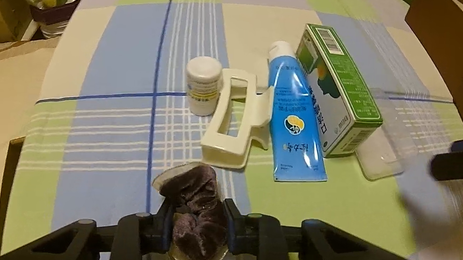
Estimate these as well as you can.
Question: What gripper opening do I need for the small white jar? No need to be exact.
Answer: 0.03 m.

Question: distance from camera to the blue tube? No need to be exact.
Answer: 0.21 m.

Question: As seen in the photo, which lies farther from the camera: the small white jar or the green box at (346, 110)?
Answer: The small white jar.

